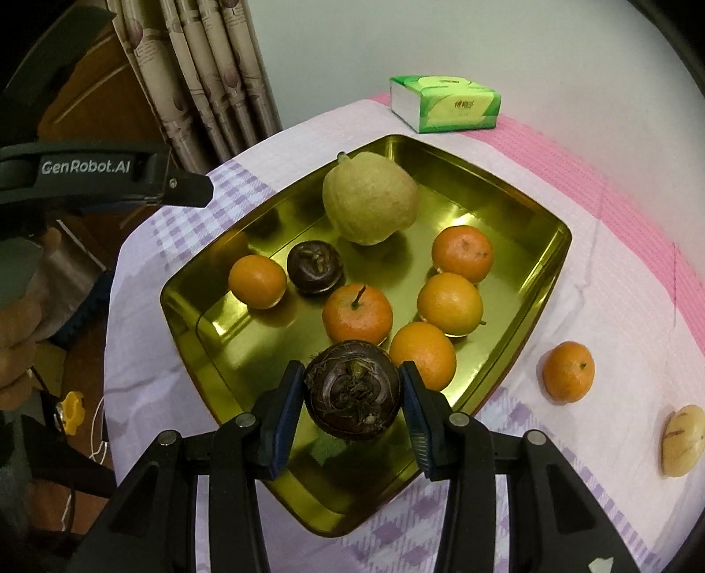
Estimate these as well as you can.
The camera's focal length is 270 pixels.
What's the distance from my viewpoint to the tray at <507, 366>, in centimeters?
10.7
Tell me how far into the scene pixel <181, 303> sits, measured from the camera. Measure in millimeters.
169
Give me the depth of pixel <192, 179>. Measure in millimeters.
118
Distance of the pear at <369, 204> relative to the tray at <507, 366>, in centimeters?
12.0
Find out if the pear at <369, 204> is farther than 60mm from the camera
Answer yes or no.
yes
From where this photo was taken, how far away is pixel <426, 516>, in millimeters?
115
